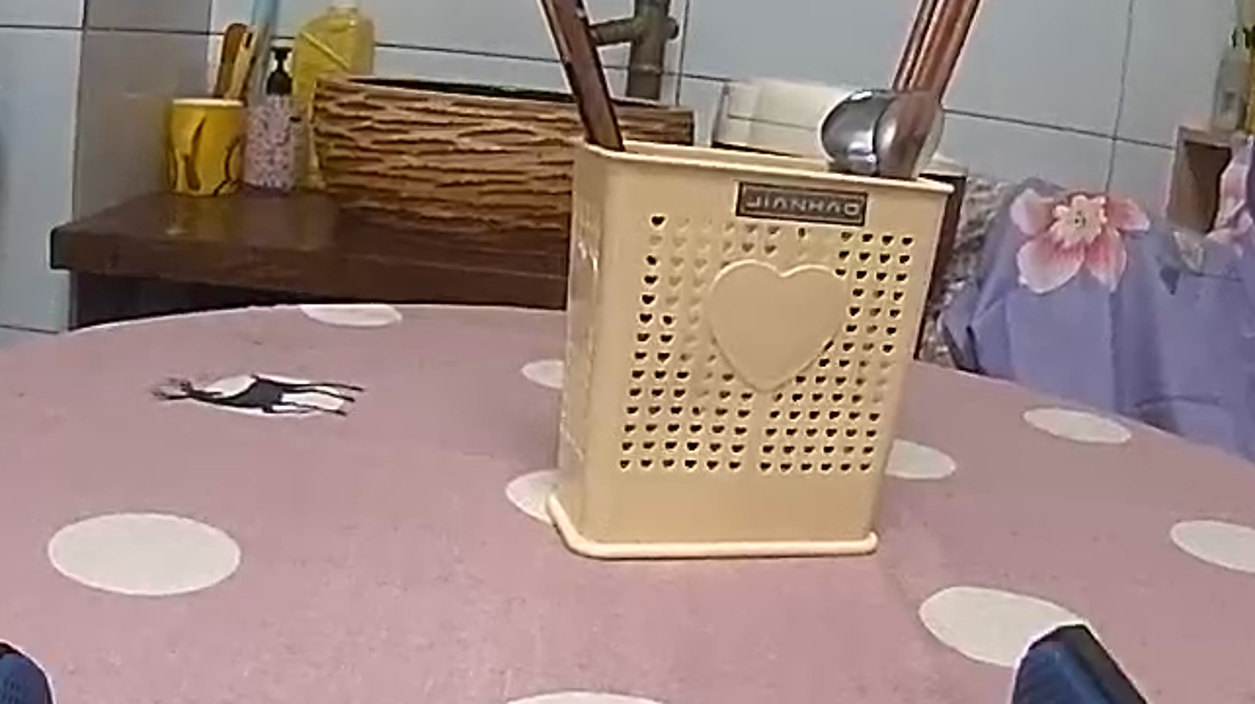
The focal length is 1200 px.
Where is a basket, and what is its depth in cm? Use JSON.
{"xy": [426, 153], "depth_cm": 105.9}
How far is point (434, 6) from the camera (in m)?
1.45
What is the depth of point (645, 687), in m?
0.36
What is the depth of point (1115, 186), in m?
1.47
